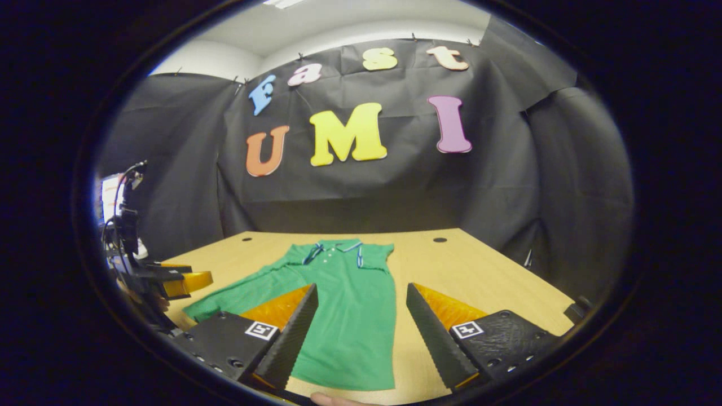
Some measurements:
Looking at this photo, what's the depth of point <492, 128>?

58 centimetres

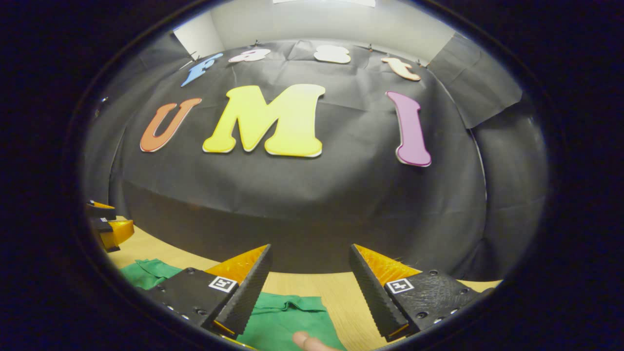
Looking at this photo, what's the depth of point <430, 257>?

35 centimetres

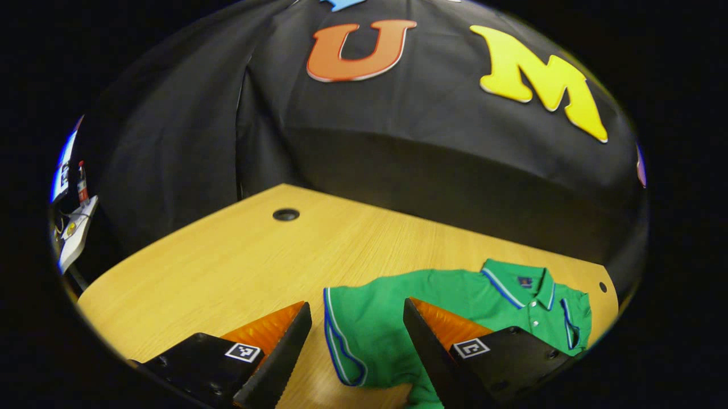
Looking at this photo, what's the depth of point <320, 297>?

17 centimetres

